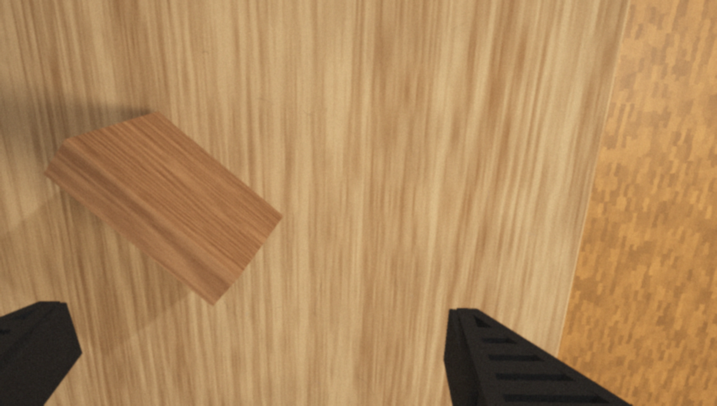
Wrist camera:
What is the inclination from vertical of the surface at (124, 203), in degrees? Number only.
90
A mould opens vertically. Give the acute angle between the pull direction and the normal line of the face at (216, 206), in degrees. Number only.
90
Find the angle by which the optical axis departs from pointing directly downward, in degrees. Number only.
20
